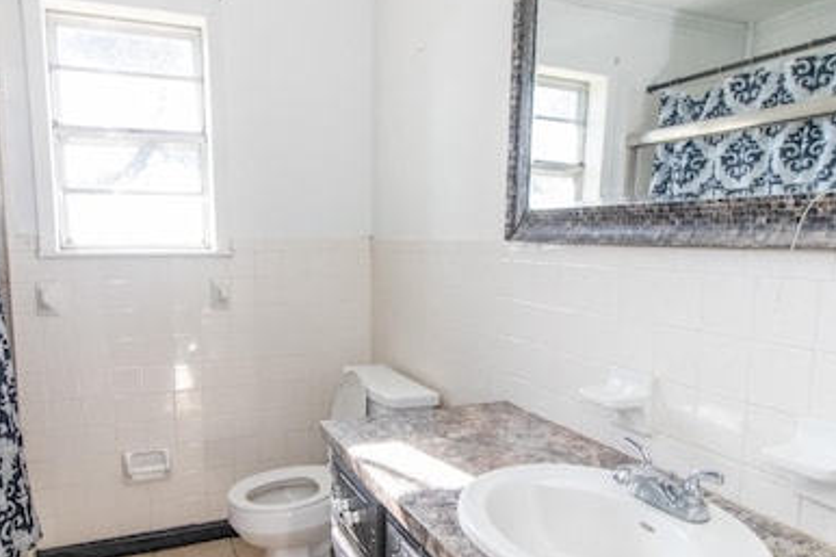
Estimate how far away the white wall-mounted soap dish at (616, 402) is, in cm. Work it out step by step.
Edge pixels: (580, 392), (652, 392)
Actual size ≈ 15.8 cm
Size in the image = 652 − 580 = 72 px
Focal length ≈ 600 px
Distance = focal length × actual size ÷ size in the image = 600 × 15.8 ÷ 72 = 131.7 cm
